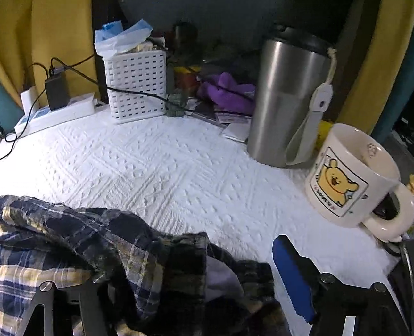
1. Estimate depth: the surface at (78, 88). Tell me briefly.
It's about 12.7 inches away.
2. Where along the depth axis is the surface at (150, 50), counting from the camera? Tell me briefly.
9.6 inches, roughly.
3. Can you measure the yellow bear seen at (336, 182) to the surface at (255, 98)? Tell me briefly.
It comes to 5.1 inches.
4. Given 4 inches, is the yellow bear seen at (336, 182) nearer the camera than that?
no
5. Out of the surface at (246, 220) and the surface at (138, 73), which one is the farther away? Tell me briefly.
The surface at (138, 73) is further.
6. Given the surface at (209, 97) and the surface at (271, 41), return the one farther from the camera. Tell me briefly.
Farther: the surface at (209, 97)
